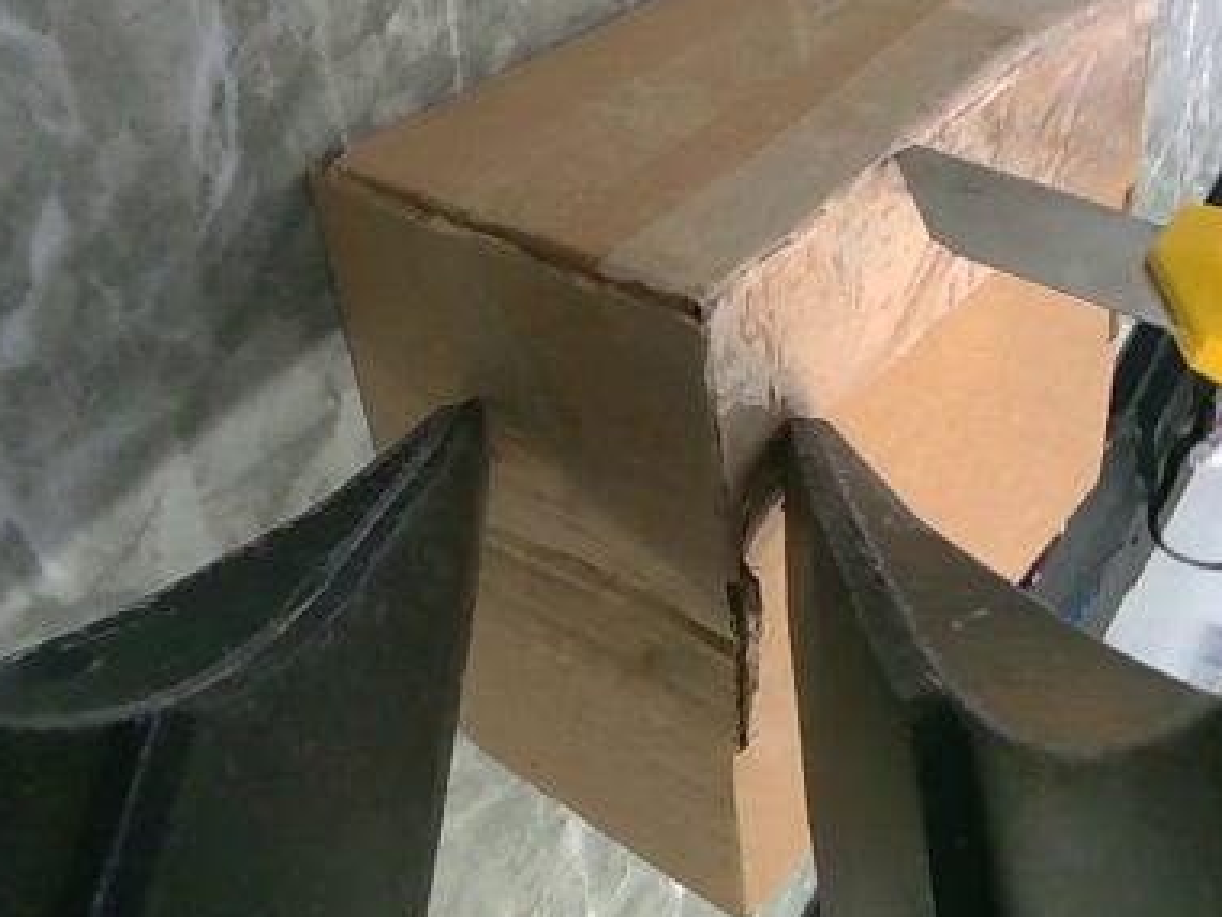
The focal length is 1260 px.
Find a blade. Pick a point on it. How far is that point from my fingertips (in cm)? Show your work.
Where the fingertips would meet: pixel (630, 441), depth ≈ 14.9 cm
Blade: pixel (1082, 249), depth ≈ 13.1 cm
Ahead = object depth − fingertip depth = 13.1 − 14.9 = -1.8 cm
Right of the fingertips ≈ 4.8 cm
Down from the fingertips ≈ -2.2 cm
Total distance = √(ahead² + right² + down²) = √((-1.8)² + 4.8² + (-2.2)²) = 5.6 cm
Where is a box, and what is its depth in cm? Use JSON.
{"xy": [654, 242], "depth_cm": 12.7}
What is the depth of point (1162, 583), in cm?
60.6
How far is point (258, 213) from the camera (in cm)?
14.8
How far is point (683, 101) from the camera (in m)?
0.155
